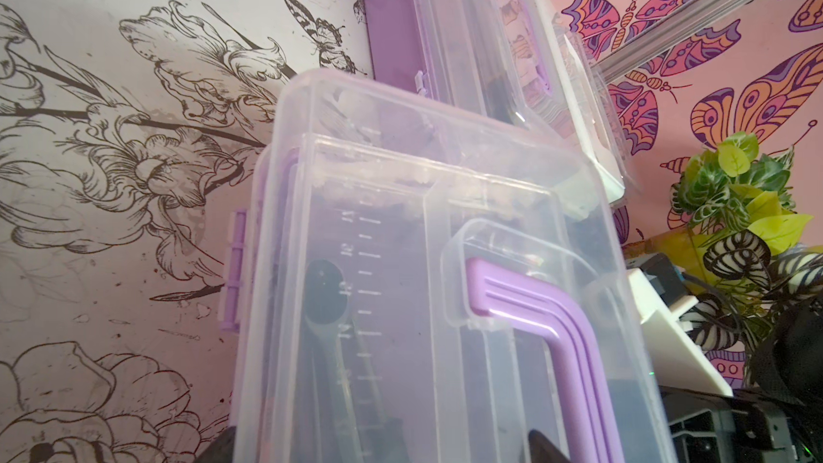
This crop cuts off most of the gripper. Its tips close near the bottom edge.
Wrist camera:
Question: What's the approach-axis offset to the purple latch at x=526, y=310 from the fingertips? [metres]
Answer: 0.043 metres

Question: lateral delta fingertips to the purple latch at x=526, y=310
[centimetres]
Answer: right by 5.6 centimetres

